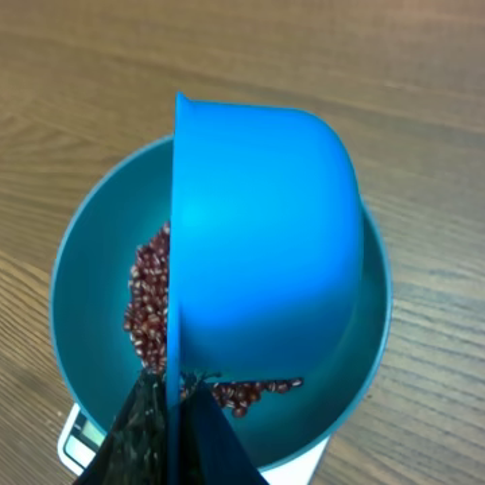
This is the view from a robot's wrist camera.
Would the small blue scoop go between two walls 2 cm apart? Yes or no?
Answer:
No.
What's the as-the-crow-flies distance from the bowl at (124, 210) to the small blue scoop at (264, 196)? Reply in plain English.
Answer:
It comes to 17.5 cm.
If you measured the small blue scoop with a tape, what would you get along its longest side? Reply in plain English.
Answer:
I make the small blue scoop about 7.1 cm.
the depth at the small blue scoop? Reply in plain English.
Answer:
Looks like 9.8 cm.
